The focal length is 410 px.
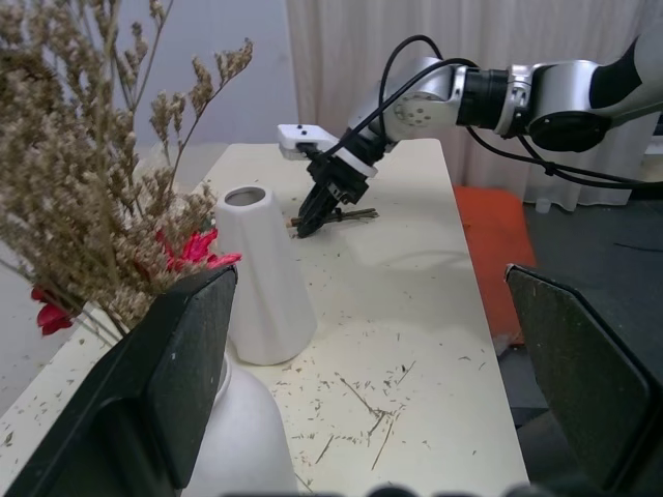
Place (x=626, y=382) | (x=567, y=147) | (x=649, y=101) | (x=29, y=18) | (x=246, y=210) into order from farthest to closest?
(x=567, y=147) > (x=649, y=101) > (x=246, y=210) > (x=29, y=18) > (x=626, y=382)

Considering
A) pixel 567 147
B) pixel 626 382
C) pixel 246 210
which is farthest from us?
pixel 567 147

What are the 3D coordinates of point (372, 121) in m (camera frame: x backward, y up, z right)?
(-0.428, 0.135, 0.043)

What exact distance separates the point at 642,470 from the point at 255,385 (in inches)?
6.70

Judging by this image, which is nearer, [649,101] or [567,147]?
[649,101]

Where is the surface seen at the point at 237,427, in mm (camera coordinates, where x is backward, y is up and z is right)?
(-177, -77, -40)

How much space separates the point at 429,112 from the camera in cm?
40.5

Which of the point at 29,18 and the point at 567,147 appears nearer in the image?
the point at 29,18

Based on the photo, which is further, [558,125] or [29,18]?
[558,125]

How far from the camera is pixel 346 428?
0.294m

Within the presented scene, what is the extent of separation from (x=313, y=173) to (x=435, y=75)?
0.162m

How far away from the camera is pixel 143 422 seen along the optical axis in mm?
61

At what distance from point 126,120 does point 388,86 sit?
0.339 meters

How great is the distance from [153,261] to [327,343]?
249 millimetres

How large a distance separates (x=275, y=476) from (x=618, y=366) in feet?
0.573

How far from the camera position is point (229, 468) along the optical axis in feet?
0.553

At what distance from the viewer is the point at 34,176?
107mm

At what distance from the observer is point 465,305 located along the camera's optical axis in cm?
38.9

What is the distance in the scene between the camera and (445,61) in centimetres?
39.7

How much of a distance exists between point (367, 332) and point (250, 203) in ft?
0.516

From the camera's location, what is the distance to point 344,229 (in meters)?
0.513

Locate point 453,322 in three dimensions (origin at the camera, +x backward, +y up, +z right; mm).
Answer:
(-372, -66, 111)

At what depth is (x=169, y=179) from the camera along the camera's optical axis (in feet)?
0.448
